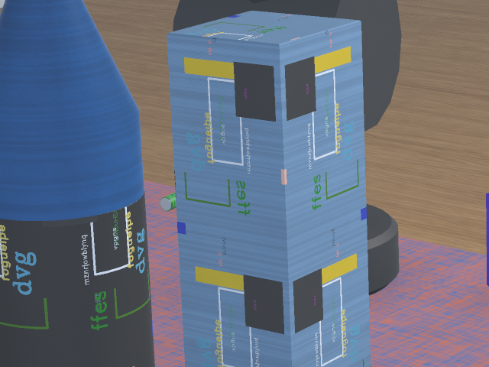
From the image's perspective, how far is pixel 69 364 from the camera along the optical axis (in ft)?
2.590

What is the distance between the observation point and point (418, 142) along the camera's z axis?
4308mm

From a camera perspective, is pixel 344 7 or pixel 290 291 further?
pixel 344 7

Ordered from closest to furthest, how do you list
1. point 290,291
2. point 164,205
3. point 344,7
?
point 290,291 < point 344,7 < point 164,205

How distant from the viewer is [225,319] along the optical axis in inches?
37.42

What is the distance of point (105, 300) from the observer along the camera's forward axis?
78.9cm

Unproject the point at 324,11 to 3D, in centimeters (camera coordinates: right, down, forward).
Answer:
(4.6, -9.9, 106.8)

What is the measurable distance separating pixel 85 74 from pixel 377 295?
0.398 meters

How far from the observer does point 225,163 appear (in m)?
0.926

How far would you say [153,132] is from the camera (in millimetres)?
4518

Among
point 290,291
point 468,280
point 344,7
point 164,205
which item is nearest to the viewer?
point 290,291

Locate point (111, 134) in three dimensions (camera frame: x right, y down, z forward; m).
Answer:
(-0.056, -0.020, 0.775)

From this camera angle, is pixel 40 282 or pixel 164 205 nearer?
pixel 40 282

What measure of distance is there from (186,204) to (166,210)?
1.236ft

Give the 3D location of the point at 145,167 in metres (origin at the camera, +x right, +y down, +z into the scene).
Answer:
(-0.224, -0.037, 4.200)

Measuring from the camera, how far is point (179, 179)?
0.947m

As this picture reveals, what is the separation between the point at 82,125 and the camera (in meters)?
0.767

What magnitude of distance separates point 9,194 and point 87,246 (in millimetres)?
39

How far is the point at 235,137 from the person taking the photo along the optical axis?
36.12 inches

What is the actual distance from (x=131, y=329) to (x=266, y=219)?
13.9 centimetres

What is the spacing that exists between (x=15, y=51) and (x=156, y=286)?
41.0 cm

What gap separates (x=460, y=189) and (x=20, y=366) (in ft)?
10.372
